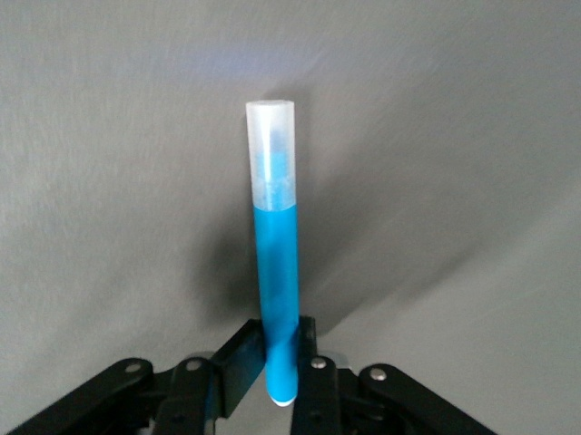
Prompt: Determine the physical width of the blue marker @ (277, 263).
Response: 1.5 centimetres

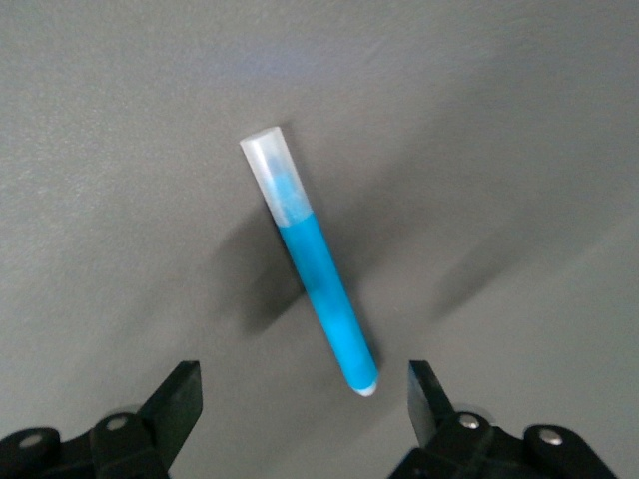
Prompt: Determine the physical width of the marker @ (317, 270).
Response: 1.6 centimetres

